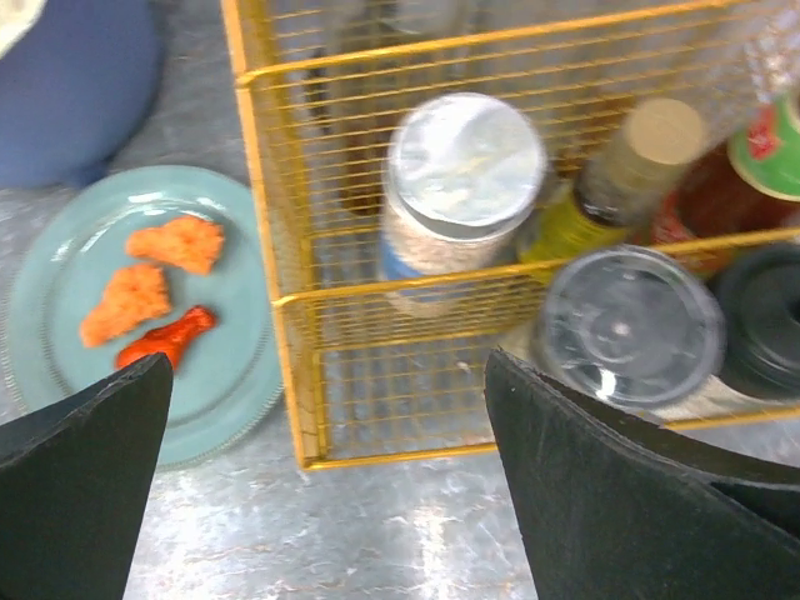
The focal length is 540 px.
<question>lateral offset of the teal plate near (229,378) from the end effector's fingertips. (in mm)</question>
<answer>left: 67 mm</answer>
<question>Is the gripper currently to the right of the basket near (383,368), so that it must move left? Return a boolean.</question>
<answer>false</answer>
<question>Work out how far the basket is from the camera's viewpoint. (in mm)</question>
<answer>~369 mm</answer>
<question>Compute the distance along the gripper's forward axis from the finger tips to the teal plate. (in mm)</question>
<answer>~110 mm</answer>
